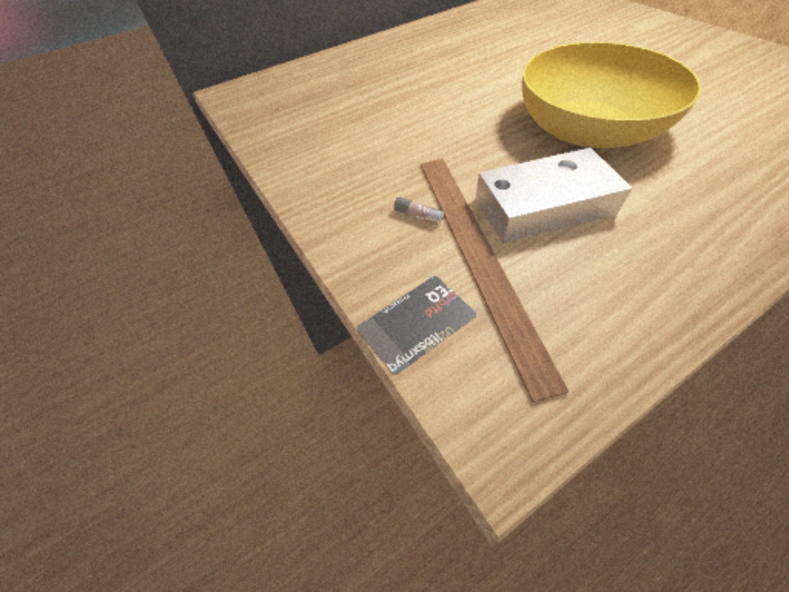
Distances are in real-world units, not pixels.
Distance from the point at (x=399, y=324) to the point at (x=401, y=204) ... 13.3cm
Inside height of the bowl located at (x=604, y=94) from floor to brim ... 5.3cm
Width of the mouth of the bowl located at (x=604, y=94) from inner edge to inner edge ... 17.5cm
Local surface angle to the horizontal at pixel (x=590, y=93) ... 33 degrees
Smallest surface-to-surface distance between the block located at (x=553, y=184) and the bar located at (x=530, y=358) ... 1.2cm
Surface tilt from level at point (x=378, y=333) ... 0 degrees
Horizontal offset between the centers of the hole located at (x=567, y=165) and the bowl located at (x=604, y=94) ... 14.0cm
